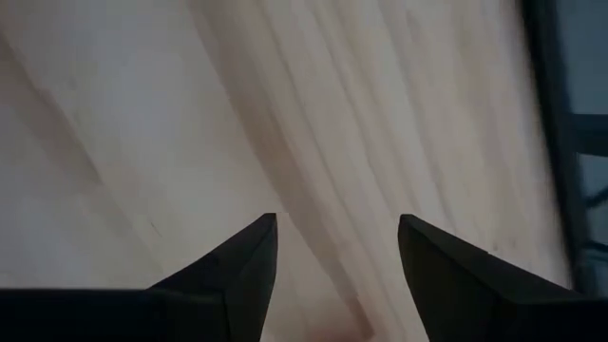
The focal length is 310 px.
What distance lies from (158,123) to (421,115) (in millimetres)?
224

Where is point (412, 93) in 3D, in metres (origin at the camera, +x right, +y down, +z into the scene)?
(0.097, -0.071, 0.276)

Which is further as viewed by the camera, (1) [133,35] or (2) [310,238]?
(2) [310,238]

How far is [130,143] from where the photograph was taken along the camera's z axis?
0.756 ft

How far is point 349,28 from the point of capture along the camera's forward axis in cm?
25.1

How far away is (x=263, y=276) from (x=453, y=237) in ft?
0.176

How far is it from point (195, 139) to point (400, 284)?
0.244 meters

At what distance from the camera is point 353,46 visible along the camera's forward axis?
0.837 feet

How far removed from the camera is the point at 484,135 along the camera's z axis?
0.993 feet

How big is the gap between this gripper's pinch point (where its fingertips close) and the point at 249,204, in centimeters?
16.3

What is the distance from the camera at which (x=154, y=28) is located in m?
0.219

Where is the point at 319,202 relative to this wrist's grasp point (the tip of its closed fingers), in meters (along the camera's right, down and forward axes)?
(0.003, 0.009, 0.167)

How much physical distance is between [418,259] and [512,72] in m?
0.294

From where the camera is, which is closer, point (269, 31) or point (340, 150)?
point (269, 31)

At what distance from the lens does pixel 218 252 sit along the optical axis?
0.074 m

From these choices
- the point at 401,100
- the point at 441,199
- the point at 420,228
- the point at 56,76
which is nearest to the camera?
the point at 420,228

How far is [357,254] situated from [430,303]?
21.9cm

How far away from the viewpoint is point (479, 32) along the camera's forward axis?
0.279 m

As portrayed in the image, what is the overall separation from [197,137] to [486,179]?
283 millimetres

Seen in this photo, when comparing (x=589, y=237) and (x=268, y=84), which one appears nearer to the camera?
(x=268, y=84)

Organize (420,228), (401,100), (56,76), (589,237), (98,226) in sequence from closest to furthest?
(420,228) < (56,76) < (98,226) < (401,100) < (589,237)

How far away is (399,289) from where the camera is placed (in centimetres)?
31.6

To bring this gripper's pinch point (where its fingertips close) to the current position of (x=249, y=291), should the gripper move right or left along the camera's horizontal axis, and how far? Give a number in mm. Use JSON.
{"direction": "left", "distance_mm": 24}

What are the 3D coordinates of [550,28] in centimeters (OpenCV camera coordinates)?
(22.5, -13.1, 27.8)

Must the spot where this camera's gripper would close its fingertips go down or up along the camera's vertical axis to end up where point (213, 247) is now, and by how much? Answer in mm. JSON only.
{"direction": "down", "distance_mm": 45}

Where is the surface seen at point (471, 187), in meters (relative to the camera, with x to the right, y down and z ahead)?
(0.170, 0.016, 0.312)

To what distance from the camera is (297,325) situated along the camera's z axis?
0.296 m
